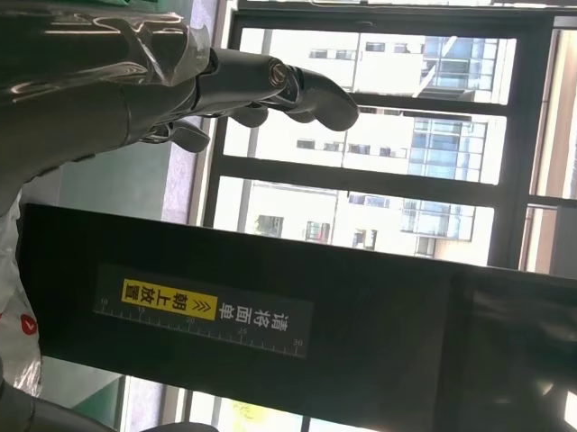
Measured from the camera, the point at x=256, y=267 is 10.7 inches away.
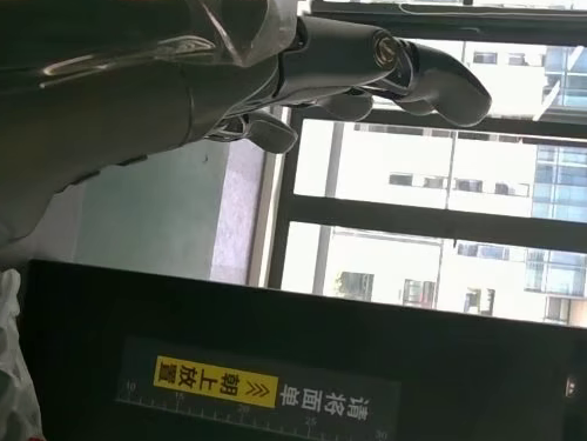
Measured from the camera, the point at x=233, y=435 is 11.2 inches away.
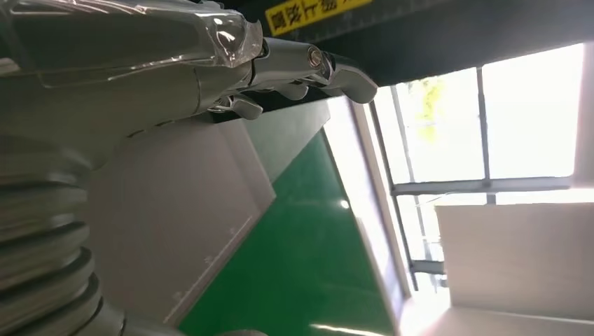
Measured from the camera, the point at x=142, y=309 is 10.5 inches away.
